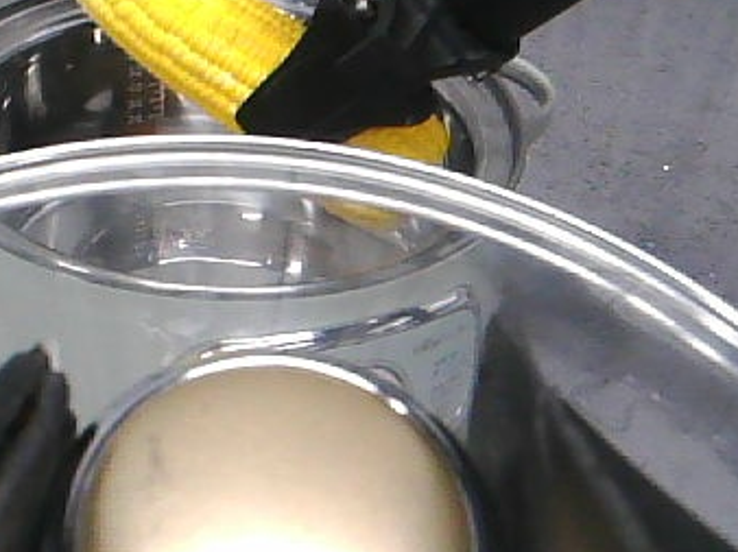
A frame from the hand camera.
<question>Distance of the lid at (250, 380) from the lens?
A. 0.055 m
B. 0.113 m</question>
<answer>B</answer>
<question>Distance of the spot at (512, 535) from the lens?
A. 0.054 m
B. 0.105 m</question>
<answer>B</answer>
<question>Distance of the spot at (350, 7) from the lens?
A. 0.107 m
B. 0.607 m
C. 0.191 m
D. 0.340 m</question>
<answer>D</answer>
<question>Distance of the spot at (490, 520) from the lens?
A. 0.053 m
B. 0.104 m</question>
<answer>B</answer>
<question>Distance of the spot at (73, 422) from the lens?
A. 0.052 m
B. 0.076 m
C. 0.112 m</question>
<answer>C</answer>
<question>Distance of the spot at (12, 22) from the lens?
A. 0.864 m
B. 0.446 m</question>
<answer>B</answer>
